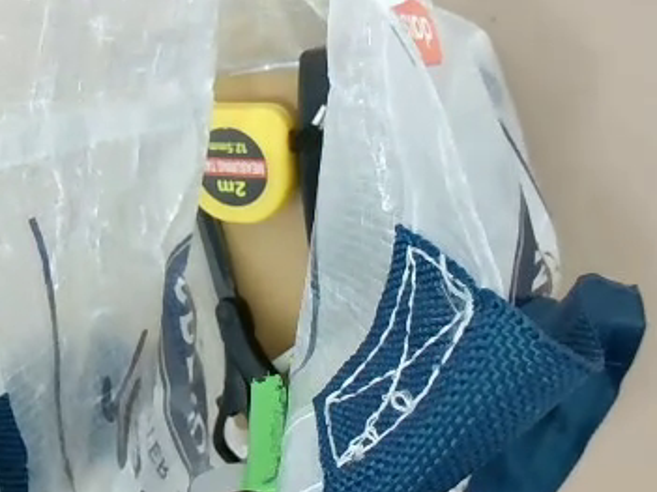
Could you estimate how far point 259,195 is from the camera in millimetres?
348

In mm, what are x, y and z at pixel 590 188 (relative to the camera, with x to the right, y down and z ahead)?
(133, -29, 323)

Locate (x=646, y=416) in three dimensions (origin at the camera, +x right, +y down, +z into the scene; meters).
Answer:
(0.188, 0.095, 0.355)

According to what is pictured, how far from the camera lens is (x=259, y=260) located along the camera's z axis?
1.196 feet

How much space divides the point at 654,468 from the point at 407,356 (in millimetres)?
353

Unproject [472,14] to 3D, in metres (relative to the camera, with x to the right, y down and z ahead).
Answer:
(0.071, -0.110, 0.307)

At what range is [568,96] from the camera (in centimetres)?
31.1

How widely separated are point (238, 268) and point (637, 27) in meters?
0.245

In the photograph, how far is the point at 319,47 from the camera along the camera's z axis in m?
0.323

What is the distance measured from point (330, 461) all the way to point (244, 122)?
0.860ft

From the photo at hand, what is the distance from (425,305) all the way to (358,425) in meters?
0.020

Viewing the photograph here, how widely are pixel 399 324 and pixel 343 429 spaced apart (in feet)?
0.057

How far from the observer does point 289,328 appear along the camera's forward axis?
0.374 m

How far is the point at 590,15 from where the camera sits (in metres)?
0.297

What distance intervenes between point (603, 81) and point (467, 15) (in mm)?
74

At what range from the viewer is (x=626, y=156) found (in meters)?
0.315

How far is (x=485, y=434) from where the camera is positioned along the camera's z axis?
0.086 meters

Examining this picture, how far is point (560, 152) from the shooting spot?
0.320 meters
